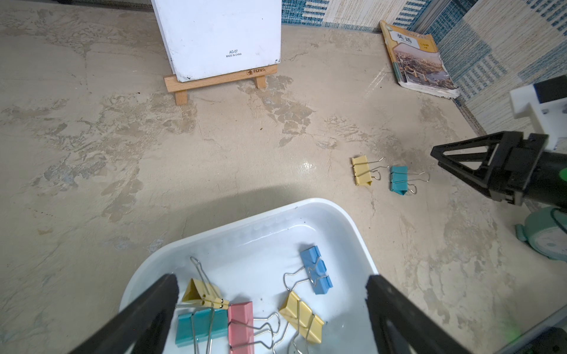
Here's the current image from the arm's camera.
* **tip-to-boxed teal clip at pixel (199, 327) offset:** Left: 7.6 cm, down: 13.7 cm, forward: 5.2 cm.
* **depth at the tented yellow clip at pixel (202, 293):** 19.1 cm.
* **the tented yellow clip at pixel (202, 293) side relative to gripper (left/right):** Left.
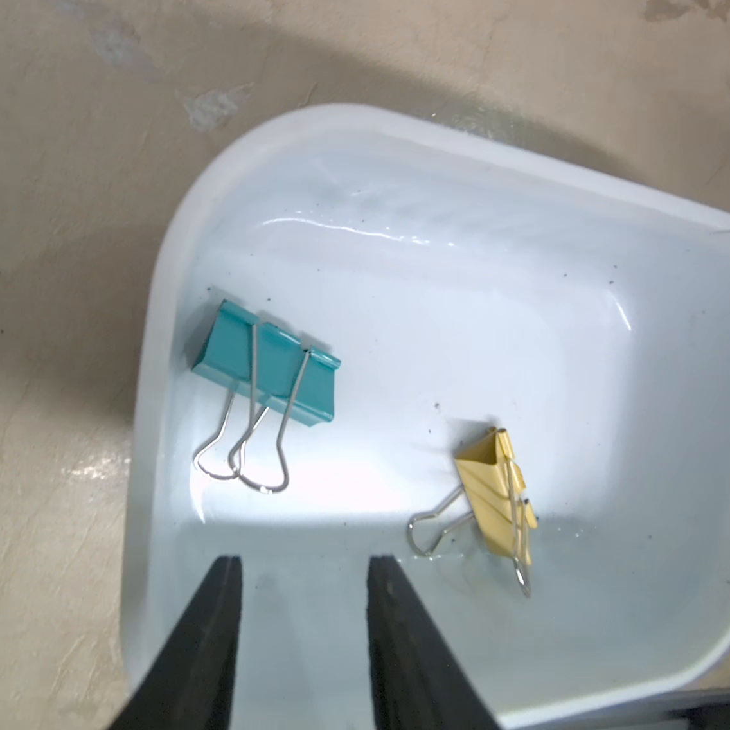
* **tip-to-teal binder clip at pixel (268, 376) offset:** Left: 1.4 cm, up: 0.7 cm, forward: 6.6 cm.
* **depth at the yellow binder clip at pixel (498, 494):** 18.9 cm.
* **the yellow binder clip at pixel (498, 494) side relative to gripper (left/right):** Right.
